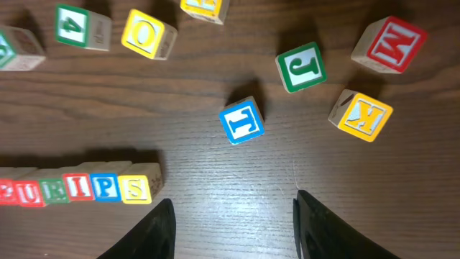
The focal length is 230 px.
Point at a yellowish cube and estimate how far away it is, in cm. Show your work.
Position in the image: (149, 36)
Opposite edges: (126, 26), (172, 47)
Span in pixels = √((172 - 126)² + (47 - 26)²) = 51 px
Physical span ≈ 4.0 cm
Depth = focal length × physical span / span in pixels = 230 × 4.0 / 51 = 18.0 cm
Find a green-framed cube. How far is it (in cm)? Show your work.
Position in the image: (299, 63)
Opposite edges: (280, 75), (322, 60)
Span in pixels = √((322 - 280)² + (75 - 60)²) = 45 px
Physical span ≈ 3.2 cm
Depth = focal length × physical span / span in pixels = 230 × 3.2 / 45 = 16.4 cm
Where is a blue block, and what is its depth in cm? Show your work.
Position in the image: (240, 116)
Opposite edges: (234, 103), (249, 139)
Span in pixels = √((249 - 234)² + (139 - 103)²) = 39 px
Physical span ≈ 3.1 cm
Depth = focal length × physical span / span in pixels = 230 × 3.1 / 39 = 18.3 cm
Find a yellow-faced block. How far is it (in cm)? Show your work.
Position in the image: (360, 114)
Opposite edges: (337, 103), (382, 126)
Span in pixels = √((382 - 337)² + (126 - 103)²) = 51 px
Physical span ≈ 3.8 cm
Depth = focal length × physical span / span in pixels = 230 × 3.8 / 51 = 17.1 cm
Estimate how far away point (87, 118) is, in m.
0.244
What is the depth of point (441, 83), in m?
0.190
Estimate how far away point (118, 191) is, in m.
0.224
